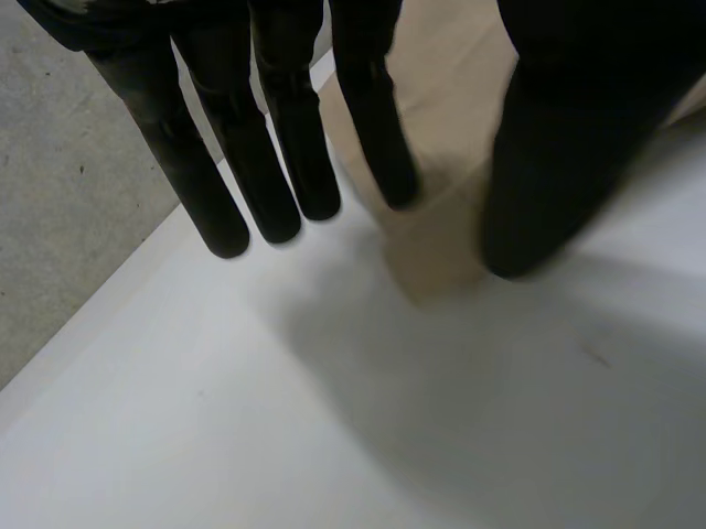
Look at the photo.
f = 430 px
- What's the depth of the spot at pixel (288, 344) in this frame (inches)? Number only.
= 7
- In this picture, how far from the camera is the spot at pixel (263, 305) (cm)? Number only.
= 21
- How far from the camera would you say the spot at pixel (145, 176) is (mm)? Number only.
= 508
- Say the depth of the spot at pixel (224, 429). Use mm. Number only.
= 165
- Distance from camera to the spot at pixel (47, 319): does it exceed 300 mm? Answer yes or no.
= Yes.
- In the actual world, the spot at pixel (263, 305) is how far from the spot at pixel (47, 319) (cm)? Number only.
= 42
